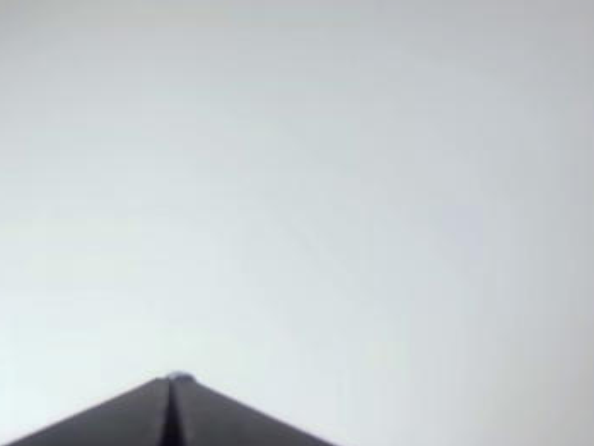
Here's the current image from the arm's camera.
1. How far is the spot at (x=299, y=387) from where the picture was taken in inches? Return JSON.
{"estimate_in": 20.8}
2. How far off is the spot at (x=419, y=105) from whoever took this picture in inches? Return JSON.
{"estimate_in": 22.7}
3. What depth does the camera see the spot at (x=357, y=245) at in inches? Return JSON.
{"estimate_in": 21.8}
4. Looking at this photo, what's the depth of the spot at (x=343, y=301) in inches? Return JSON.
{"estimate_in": 21.4}
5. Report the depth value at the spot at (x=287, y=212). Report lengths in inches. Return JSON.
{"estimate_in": 22.1}
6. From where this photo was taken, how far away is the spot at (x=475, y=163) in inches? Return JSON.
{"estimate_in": 22.2}
